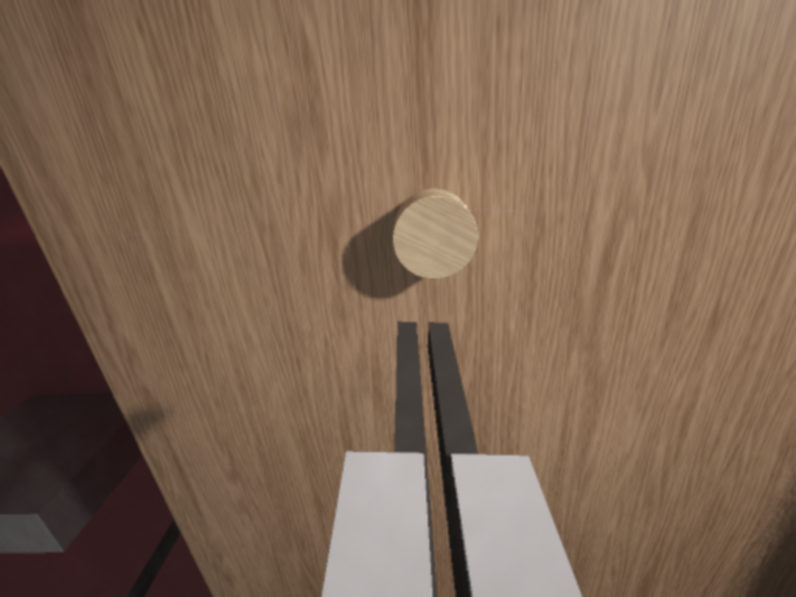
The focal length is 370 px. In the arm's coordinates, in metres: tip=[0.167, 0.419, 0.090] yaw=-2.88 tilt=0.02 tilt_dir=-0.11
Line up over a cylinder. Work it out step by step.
Cylinder: pixel (434, 233)
Where the gripper would land: (417, 244)
Gap right in the image ≈ 0.011 m
Gap up in the image ≈ 0.007 m
Image right, in the arm's axes = (cos(yaw), sin(yaw)) = (cos(-2.88), sin(-2.88)) = (-0.966, -0.259)
Image up, in the arm's axes = (-sin(yaw), cos(yaw)) = (0.259, -0.966)
Move = gap right · image right + gap up · image up = 0.011 · (-0.966, -0.259) + 0.007 · (0.259, -0.966) = (-0.009, -0.010) m
Target = tip + move = (0.167, 0.419) + (-0.009, -0.010) = (0.158, 0.409) m
Distance to move = √((-0.009)² + (-0.010)²) = 0.013 m
Lined up before the move (within 0.02 m)? 0.013 < 0.02, so yes
